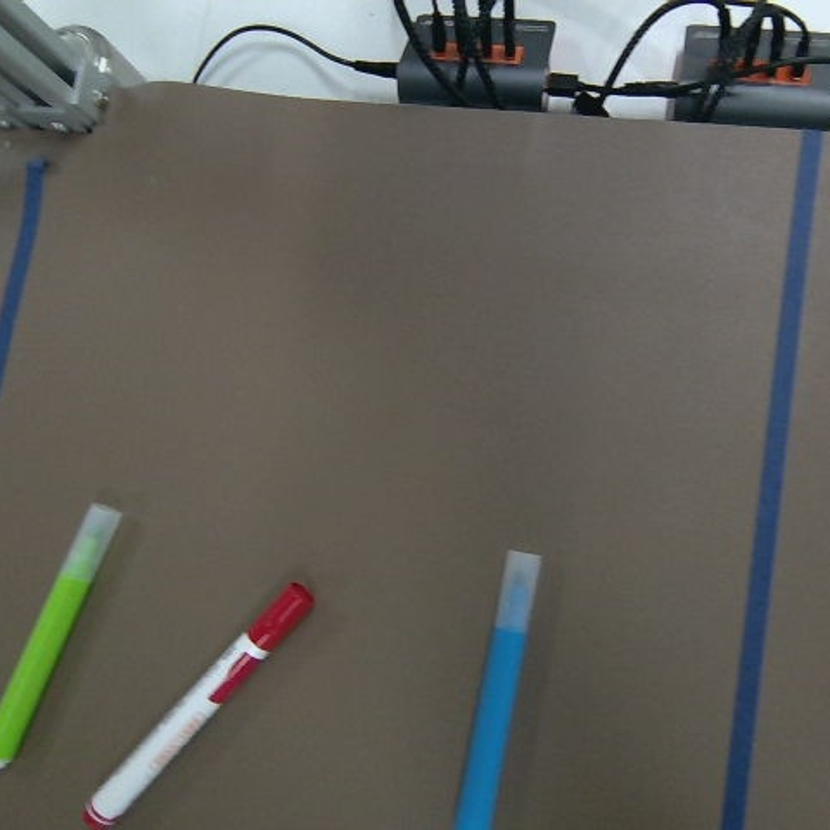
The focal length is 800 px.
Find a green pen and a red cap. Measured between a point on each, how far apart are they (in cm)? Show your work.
Green pen: pixel (57, 614), depth ≈ 38.7 cm
Red cap: pixel (293, 604), depth ≈ 37.3 cm
Difference in the image plane ≈ 11.9 cm
Depth difference = 38.7 − 37.3 = 1.4 cm
Distance = √(difference in the image plane² + depth difference²) = √(11.9² + 1.4²) = 12.0 cm
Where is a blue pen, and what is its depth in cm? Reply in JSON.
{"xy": [478, 803], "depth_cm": 35.3}
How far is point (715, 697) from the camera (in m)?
0.360
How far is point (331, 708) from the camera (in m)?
0.377
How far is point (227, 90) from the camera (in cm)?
42.7
